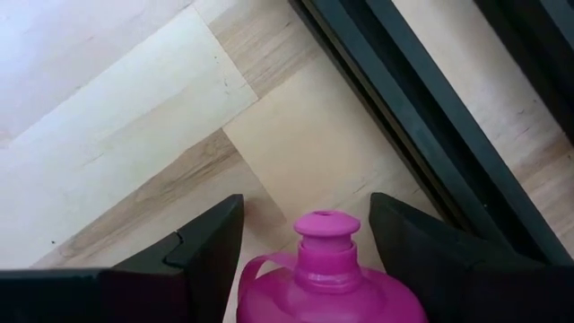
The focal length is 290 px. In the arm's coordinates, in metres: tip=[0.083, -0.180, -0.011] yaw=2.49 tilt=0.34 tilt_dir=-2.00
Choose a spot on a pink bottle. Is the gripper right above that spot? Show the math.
Pink bottle: at (324, 291)
Where the gripper would land: (313, 210)
Gap right in the image ≈ 0.001 m
Gap up in the image ≈ -0.010 m
Image right, in the arm's axes = (cos(yaw), sin(yaw)) = (cos(2.49), sin(2.49)) = (-0.795, 0.606)
Image up, in the arm's axes = (-sin(yaw), cos(yaw)) = (-0.606, -0.795)
Move = gap right × image right + gap up × image up = 0.001 × (-0.795, 0.606) + (-0.010) × (-0.606, -0.795) = (0.005, 0.009) m
Target = tip + move = (0.083, -0.180) + (0.005, 0.009) = (0.088, -0.171) m
Distance to move = √(0.005² + 0.009²) = 0.010 m
Lined up (within 0.02 m)? 0.010 < 0.02, so yes
